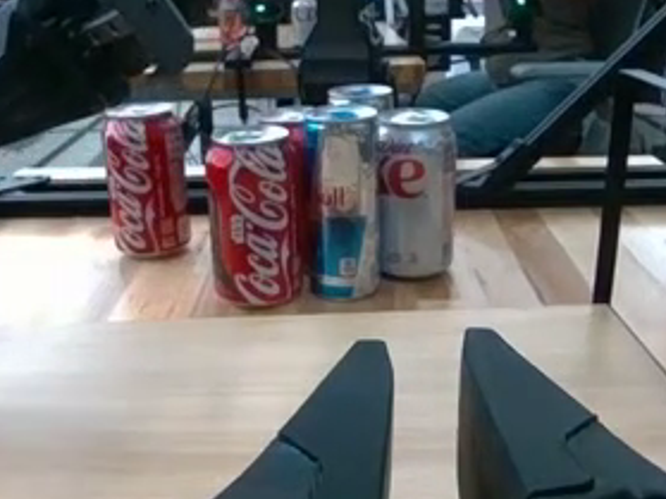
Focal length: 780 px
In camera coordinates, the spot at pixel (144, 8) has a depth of 301 mm.
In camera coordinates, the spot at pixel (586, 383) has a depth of 380 mm.
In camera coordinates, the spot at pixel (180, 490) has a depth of 309 mm.
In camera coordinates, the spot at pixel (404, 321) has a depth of 445 mm.
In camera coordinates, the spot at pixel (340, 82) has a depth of 709 mm.
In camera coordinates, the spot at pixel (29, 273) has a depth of 640 mm.
